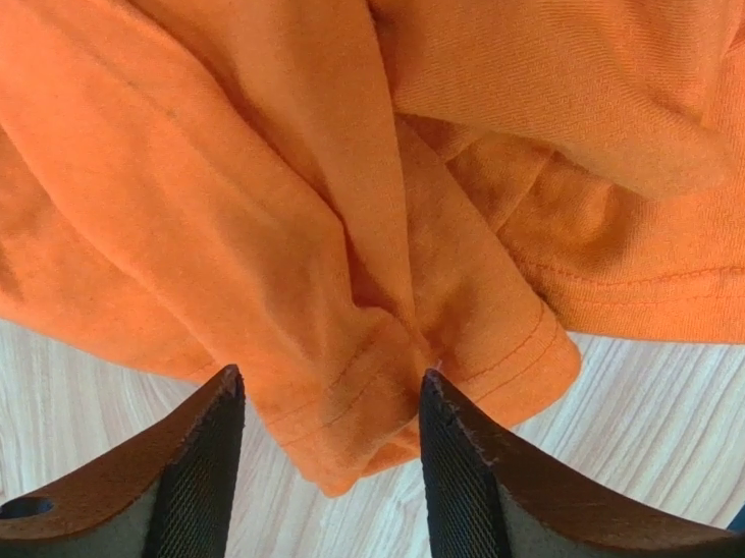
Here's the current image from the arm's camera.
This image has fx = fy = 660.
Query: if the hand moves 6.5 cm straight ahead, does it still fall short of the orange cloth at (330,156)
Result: no
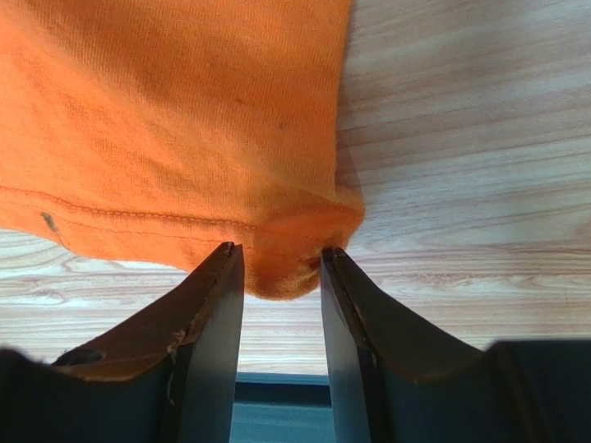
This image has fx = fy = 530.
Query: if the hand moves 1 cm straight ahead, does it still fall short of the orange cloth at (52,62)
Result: yes
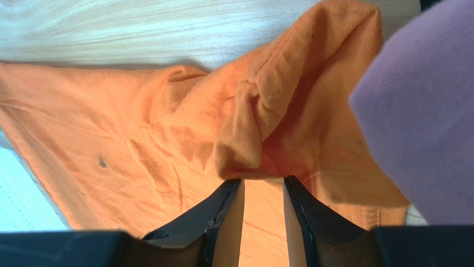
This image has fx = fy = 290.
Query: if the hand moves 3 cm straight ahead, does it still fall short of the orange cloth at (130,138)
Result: yes
